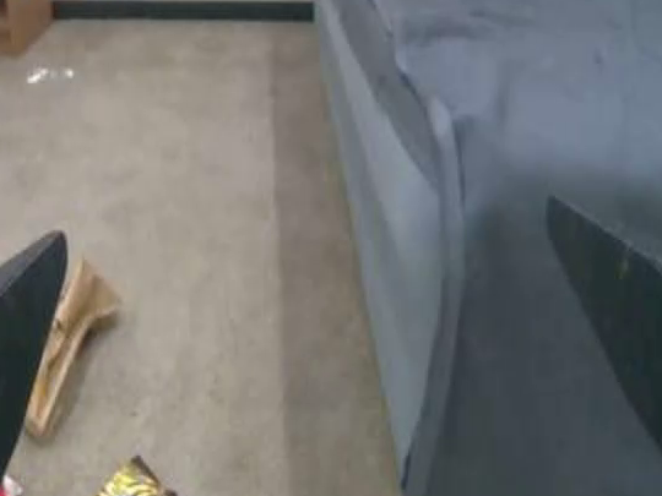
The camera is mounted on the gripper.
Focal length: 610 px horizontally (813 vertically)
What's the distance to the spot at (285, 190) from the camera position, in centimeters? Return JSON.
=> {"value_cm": 105.7}
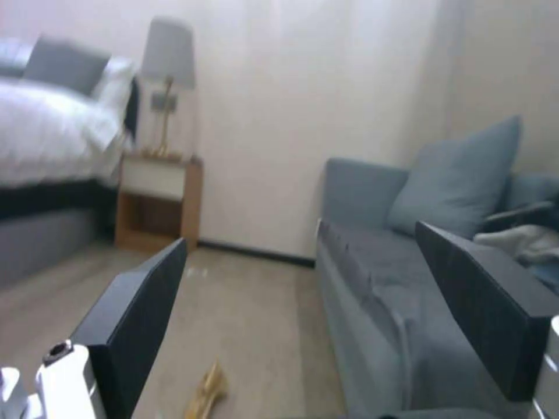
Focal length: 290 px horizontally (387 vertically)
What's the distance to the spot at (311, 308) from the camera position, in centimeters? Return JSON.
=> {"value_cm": 137.5}
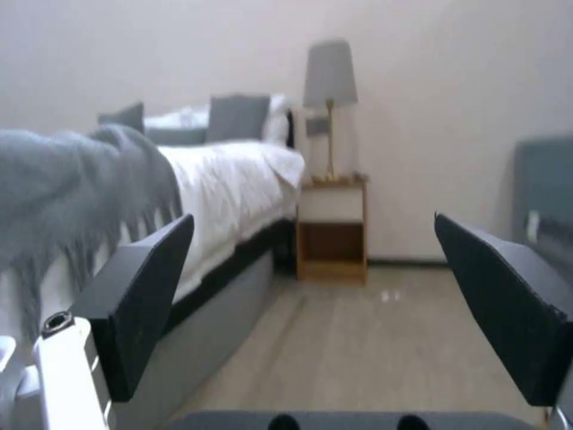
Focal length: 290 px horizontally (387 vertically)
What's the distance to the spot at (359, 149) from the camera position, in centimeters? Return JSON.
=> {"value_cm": 191.7}
